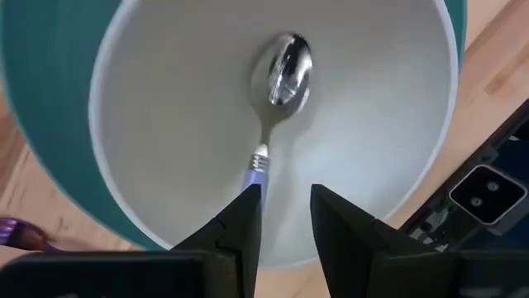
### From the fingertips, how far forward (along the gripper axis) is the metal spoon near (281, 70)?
2.5 in

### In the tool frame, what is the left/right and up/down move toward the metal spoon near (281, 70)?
0.1 in left, 1.8 in up

